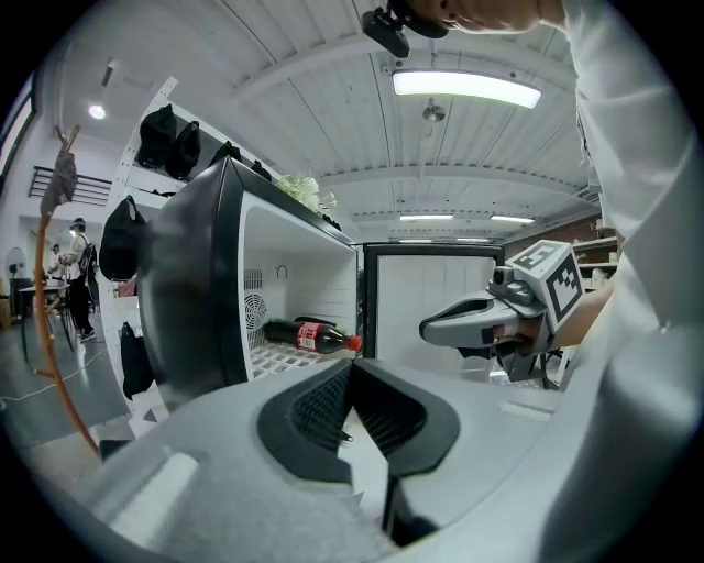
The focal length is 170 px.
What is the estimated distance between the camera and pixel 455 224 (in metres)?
3.84

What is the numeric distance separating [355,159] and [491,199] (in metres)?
3.17

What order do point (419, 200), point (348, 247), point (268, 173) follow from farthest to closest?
point (419, 200)
point (268, 173)
point (348, 247)

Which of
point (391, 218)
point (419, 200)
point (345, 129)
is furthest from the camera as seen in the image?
point (391, 218)

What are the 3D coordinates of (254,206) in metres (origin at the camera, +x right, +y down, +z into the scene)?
(-0.086, -0.065, 0.128)

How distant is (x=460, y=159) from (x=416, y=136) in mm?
988

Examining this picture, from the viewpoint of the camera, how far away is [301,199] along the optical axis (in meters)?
0.27

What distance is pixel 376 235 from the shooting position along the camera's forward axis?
438.5 centimetres

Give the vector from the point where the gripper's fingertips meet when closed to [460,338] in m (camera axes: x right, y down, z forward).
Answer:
(0.107, 0.009, 0.042)

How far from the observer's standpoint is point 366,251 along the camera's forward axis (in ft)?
1.52

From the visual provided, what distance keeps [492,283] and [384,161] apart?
2844 mm

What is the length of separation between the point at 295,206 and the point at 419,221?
4518 millimetres

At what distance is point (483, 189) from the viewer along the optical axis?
2.62 m

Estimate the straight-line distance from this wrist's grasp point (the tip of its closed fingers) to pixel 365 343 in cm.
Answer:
38.5

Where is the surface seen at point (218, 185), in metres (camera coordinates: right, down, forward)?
(-0.097, -0.068, 0.092)

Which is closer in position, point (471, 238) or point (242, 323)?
point (242, 323)

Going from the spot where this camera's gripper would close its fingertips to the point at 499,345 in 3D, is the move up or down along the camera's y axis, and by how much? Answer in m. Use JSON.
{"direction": "down", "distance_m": 0.028}

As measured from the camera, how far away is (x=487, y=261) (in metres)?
0.39

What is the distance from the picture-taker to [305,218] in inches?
8.21

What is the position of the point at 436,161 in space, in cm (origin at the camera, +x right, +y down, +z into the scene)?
(139.8, -195.0, 222.8)

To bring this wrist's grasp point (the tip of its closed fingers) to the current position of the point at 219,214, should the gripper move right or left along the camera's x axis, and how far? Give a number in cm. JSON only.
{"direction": "left", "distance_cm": 10.1}

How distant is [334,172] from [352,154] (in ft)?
1.84

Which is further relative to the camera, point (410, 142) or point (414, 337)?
point (410, 142)

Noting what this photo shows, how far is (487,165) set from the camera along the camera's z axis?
2025 mm

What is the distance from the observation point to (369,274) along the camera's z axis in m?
0.46

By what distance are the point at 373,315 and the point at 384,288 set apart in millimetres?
81

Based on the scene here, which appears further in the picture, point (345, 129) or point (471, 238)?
point (471, 238)
